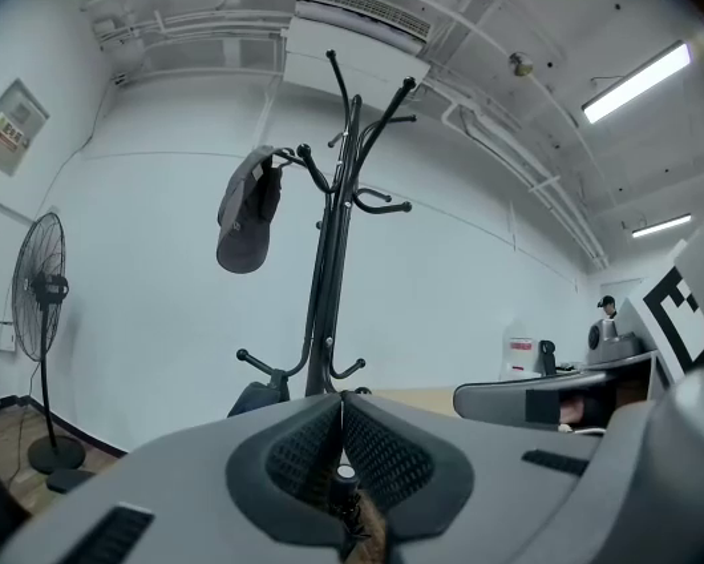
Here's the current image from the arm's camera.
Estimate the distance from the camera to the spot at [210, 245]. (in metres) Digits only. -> 1.050
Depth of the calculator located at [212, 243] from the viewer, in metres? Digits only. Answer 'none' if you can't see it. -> none
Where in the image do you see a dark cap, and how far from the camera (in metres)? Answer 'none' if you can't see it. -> [247, 213], 0.422m
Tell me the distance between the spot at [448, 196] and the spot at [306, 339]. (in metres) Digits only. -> 1.934
